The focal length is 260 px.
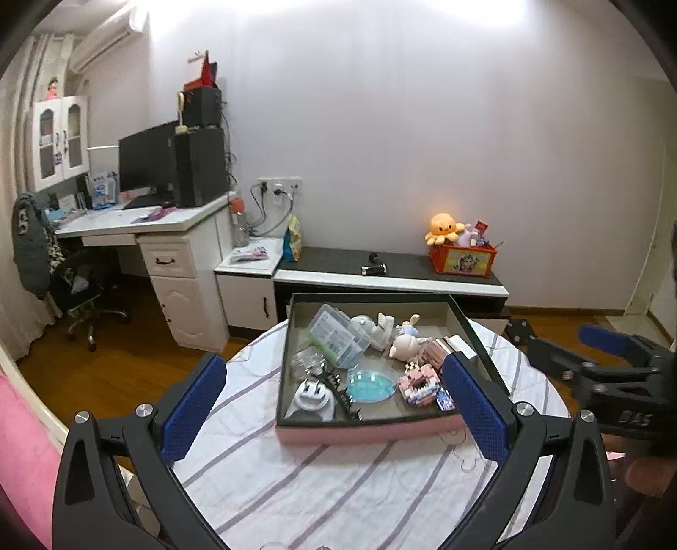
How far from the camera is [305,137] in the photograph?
119.3 centimetres

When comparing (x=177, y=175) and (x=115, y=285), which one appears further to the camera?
(x=115, y=285)

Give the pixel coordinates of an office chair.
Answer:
[81,296]

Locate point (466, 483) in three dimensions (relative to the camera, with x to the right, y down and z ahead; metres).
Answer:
(0.152, 0.234, 0.198)

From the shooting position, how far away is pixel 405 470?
22.6 cm

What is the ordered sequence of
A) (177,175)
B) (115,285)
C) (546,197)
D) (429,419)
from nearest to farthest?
1. (429,419)
2. (177,175)
3. (546,197)
4. (115,285)

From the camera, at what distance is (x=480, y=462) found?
0.219 m

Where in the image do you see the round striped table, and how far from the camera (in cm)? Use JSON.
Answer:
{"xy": [322, 482], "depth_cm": 21.5}

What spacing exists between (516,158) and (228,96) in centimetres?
165.1

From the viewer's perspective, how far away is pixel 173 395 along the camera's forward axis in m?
0.071

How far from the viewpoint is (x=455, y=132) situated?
43.28 inches

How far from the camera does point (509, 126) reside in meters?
1.020

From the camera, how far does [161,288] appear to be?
1053 mm

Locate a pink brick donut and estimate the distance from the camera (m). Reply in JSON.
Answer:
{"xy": [419, 383], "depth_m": 0.307}

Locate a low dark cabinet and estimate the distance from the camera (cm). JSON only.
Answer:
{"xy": [389, 275], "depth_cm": 121.9}

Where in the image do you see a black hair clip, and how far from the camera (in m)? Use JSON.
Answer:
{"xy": [340, 395], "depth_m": 0.296}

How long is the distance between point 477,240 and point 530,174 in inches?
22.94

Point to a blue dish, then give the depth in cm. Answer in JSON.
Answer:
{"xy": [370, 385], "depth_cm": 33.0}

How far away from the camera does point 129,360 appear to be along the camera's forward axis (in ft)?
3.626

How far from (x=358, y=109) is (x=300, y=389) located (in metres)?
1.285

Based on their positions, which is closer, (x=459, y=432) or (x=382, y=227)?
(x=459, y=432)

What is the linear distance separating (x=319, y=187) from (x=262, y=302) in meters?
0.660

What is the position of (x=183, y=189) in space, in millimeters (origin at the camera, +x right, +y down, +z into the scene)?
(-689, -410, 1015)
